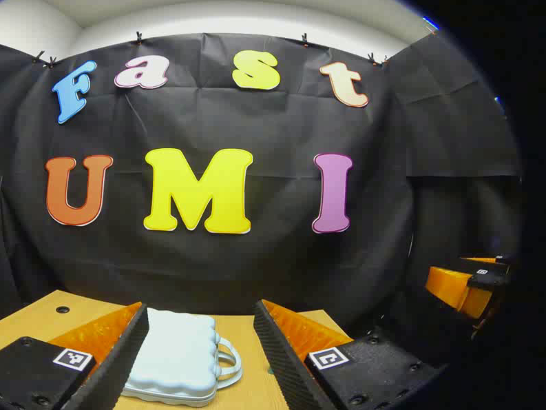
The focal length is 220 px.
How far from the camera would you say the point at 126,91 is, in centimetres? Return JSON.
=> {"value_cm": 55.6}
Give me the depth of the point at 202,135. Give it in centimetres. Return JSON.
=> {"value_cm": 62.2}
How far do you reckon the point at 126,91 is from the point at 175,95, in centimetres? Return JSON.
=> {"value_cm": 20.0}
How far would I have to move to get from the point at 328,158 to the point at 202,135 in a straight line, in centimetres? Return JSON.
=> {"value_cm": 41.2}
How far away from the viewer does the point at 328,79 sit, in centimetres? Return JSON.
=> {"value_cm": 70.3}
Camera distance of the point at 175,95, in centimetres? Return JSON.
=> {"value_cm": 60.4}
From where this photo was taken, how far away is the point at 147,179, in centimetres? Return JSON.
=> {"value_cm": 57.9}
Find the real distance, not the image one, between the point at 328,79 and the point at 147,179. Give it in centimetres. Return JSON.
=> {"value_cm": 78.5}
